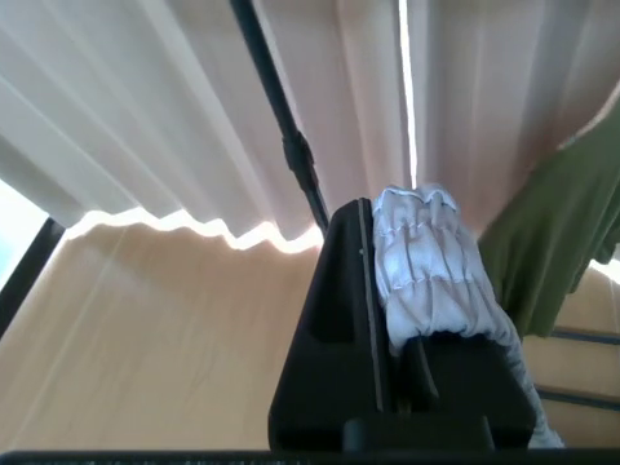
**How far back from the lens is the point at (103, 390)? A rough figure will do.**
~133 cm

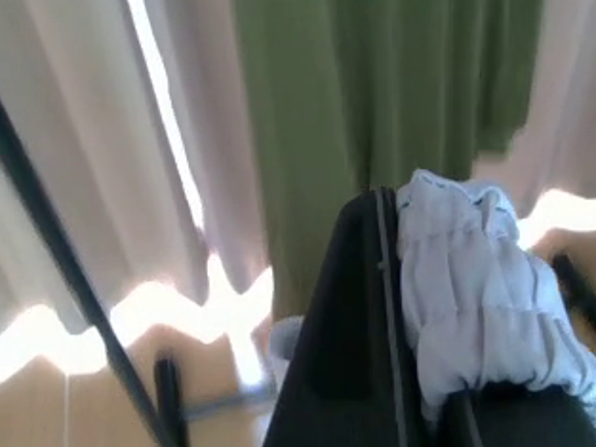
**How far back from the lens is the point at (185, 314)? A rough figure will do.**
~107 cm

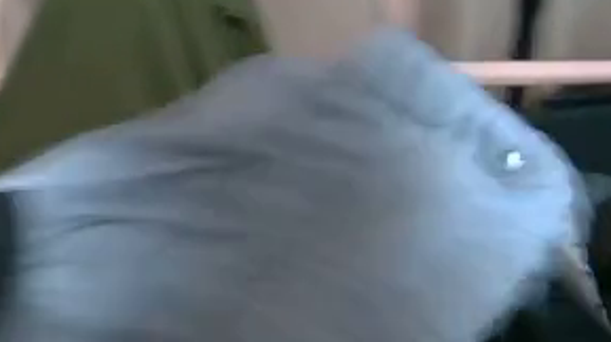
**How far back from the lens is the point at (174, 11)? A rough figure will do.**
~52 cm

